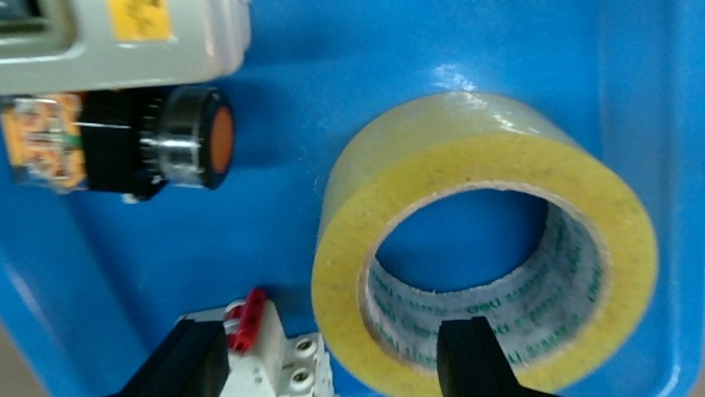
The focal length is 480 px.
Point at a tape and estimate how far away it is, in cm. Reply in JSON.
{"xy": [567, 308], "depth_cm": 17.7}
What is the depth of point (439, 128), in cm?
15.0
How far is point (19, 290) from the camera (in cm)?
17.4
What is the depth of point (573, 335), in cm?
17.1
